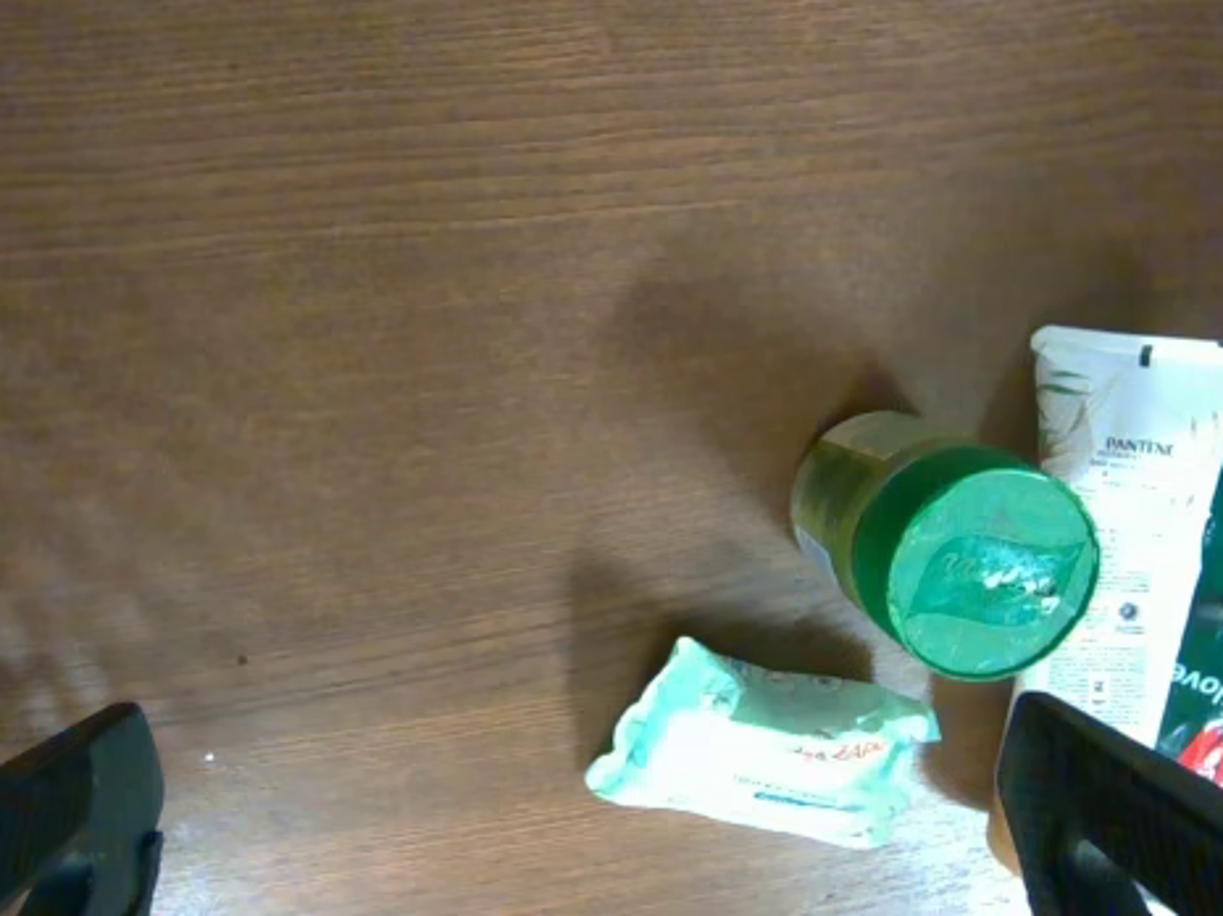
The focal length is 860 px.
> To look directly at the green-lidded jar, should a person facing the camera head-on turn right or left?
left
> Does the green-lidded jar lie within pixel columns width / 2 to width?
yes
